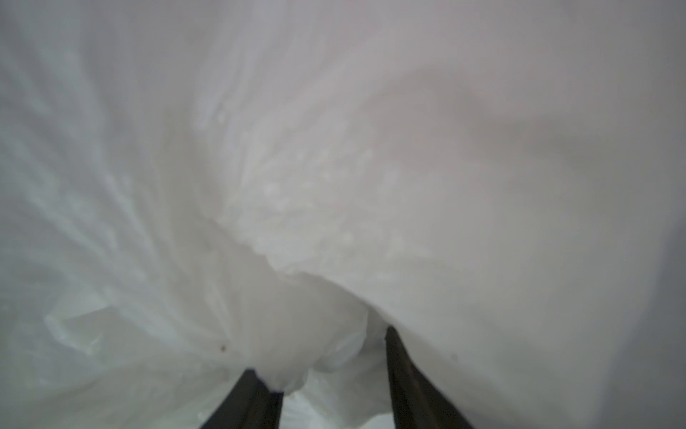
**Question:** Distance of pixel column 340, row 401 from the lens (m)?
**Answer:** 0.095 m

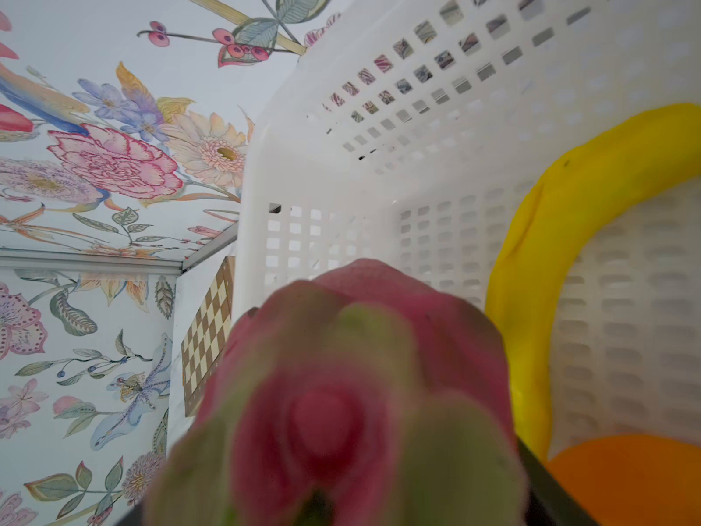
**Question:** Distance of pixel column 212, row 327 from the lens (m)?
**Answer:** 0.428 m

